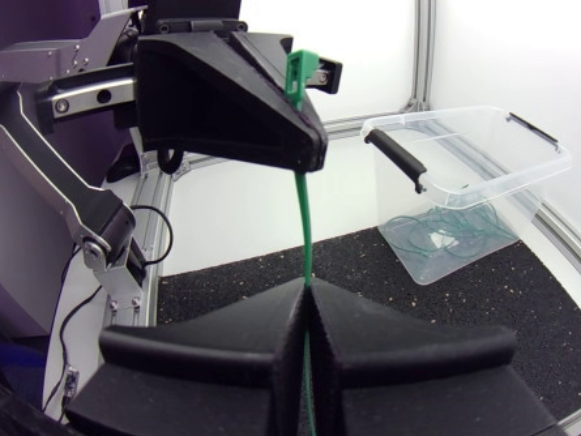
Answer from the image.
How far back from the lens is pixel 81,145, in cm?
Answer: 157.8 cm
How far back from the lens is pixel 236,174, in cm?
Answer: 65.6 cm
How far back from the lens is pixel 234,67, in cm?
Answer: 8.5 cm
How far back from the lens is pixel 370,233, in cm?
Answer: 46.3 cm
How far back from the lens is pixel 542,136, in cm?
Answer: 31.7 cm
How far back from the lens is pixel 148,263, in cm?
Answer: 39.7 cm
